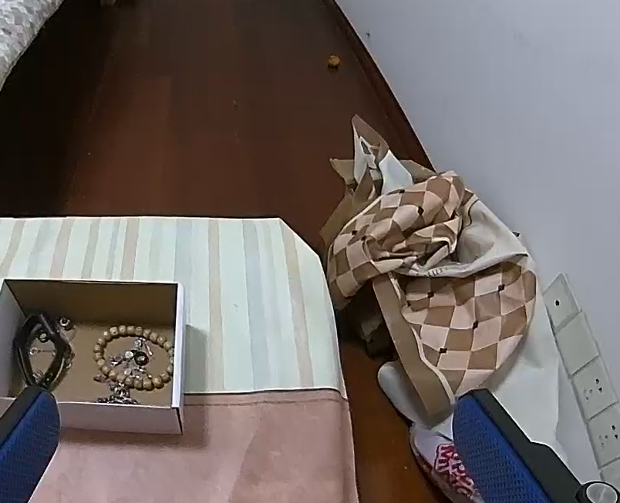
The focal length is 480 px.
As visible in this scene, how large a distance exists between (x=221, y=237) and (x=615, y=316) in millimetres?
626

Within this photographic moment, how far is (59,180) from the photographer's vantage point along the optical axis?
1156 mm

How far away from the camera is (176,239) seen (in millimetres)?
528

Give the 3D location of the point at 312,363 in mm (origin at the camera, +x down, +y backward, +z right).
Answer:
(110, -457, 4)

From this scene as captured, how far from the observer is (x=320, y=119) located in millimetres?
1511

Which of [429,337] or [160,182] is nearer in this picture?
[429,337]

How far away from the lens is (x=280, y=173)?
51.57 inches

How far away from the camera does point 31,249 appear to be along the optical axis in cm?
48.2

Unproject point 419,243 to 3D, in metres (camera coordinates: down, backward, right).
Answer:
(-0.014, -0.838, 0.196)

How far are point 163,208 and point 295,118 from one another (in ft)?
1.857

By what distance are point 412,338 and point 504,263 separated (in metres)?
0.221

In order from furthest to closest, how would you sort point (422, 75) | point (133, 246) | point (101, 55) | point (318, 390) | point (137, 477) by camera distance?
point (101, 55), point (422, 75), point (133, 246), point (318, 390), point (137, 477)

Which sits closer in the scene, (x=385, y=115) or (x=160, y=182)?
(x=160, y=182)

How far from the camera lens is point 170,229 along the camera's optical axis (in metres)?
0.535

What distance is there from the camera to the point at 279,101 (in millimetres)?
1540

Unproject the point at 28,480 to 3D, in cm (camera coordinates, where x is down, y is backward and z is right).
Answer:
(5.1, -8.2, -6.1)

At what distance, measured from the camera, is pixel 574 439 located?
2.340 feet

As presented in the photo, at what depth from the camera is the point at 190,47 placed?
1.713 m

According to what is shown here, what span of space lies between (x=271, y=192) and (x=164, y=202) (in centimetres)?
28.1

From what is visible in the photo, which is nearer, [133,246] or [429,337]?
[133,246]

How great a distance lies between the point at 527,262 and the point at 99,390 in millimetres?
694

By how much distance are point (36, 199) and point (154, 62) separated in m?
0.780

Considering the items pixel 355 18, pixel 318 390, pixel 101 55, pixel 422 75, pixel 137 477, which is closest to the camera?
pixel 137 477
